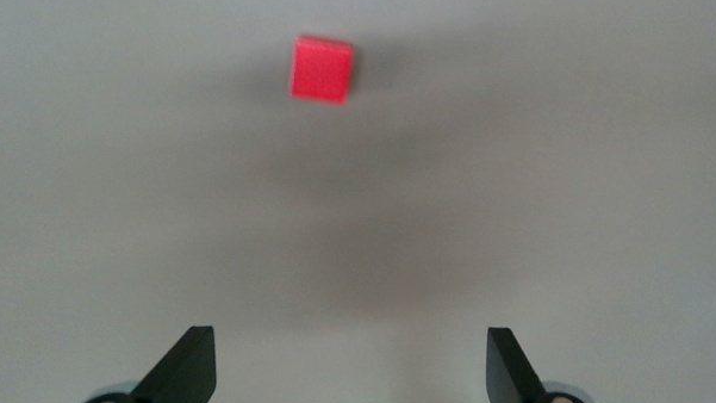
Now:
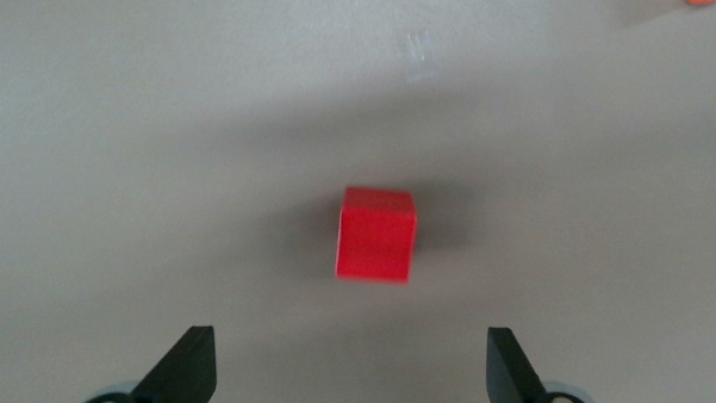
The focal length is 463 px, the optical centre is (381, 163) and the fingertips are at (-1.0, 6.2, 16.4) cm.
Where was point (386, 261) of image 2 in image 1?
[328, 86]
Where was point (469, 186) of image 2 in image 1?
[399, 39]
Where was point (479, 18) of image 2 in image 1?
out of view
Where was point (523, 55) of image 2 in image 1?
out of view
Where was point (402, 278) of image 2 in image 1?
[340, 99]
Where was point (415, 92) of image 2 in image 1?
out of view
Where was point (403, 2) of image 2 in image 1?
out of view
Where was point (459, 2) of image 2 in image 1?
out of view
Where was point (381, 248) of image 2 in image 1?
[324, 77]
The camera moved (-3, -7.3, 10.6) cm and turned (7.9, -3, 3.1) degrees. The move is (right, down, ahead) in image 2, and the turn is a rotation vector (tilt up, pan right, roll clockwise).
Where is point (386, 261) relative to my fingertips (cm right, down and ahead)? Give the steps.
In image 1: (328, 86)
Lens distortion: small
With the camera's turn undone = (328, 86) rotated by (-7.9, 3, -3.1) degrees = (351, 153)
Disparity in y = 153 - 261 = -108 px
Pixels from centre = 153 - 163 = -10 px
Depth = (focal length × move down - pixels from centre × move ahead) / disparity = (463 × (-7.3) - (-10) × 10.6) / (-108) = (-3379.9 - (-106)) / (-108) = -3273.9 / (-108) = 30.3 cm
Right of the camera = (x - centre x) × depth / focal length = (386 - 381) × 30.3 / 463 = 0.3 cm
Down from the camera = (y - centre y) × depth / focal length = (261 - 163) × 30.3 / 463 = 6.4 cm
Offset = (right, down, depth) - fingertips = (0.3, 6.4, 30.3) - (-1.0, 6.2, 16.4) = (1.3, 0.2, 13.9) cm
Would closing now pinch that exact spot? no
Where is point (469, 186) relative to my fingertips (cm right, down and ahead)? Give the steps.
In image 1: (399, 39)
Lens distortion: small
With the camera's turn undone = (399, 39) rotated by (-7.9, 3, -3.1) degrees = (418, 104)
Disparity in y = 104 - 186 = -82 px
Pixels from centre = 104 - 163 = -59 px
Depth = (focal length × move down - pixels from centre × move ahead) / disparity = (463 × (-7.3) - (-59) × 10.6) / (-82) = (-3379.9 - (-625.4)) / (-82) = -2754.5 / (-82) = 33.6 cm
Right of the camera = (x - centre x) × depth / focal length = (469 - 381) × 33.6 / 463 = 6.4 cm
Down from the camera = (y - centre y) × depth / focal length = (186 - 163) × 33.6 / 463 = 1.7 cm
Offset = (right, down, depth) - fingertips = (6.4, 1.7, 33.6) - (-1.0, 6.2, 16.4) = (7.4, -4.5, 17.2) cm
Would closing now pinch that exact spot? no
